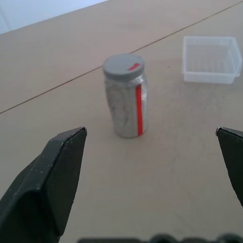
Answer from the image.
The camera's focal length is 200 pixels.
The lid seen at [123, 66] lies at roughly 23.3 cm from the camera.
The estimated depth of the surface at [82, 77] from the camera is 40.7 cm.
Out of the surface at [139, 47] and the surface at [64, 192], the one further from the camera is the surface at [139, 47].
From where the picture was taken, the surface at [79, 78] is about 40.4 cm away.
From the viewpoint of this photo, the surface at [47, 171] is 6.4 cm away.
The lid seen at [123, 66] and the surface at [139, 47] sit about 25.6 cm from each other.
From the lens, the surface at [221, 121] is about 28.0 cm away.
Seen from the camera, the surface at [162, 100] lies at a depth of 32.8 cm.
